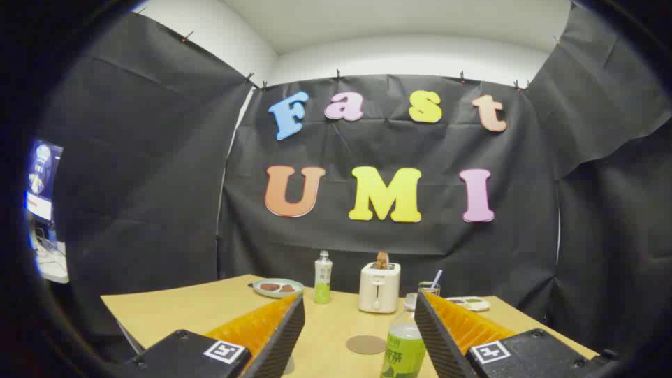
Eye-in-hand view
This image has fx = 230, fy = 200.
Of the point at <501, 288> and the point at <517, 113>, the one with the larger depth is the point at <517, 113>.
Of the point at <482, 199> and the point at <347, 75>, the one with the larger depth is the point at <347, 75>.
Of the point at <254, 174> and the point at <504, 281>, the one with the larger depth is the point at <254, 174>.
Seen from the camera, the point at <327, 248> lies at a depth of 97.7 cm.
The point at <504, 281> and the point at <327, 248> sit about 83.9 cm from each other.
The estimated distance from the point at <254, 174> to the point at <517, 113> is 156.4 cm.
